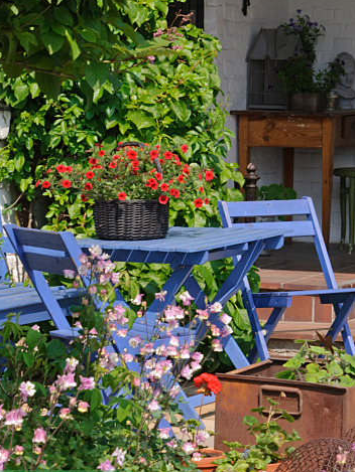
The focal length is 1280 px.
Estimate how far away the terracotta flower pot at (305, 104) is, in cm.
932.0
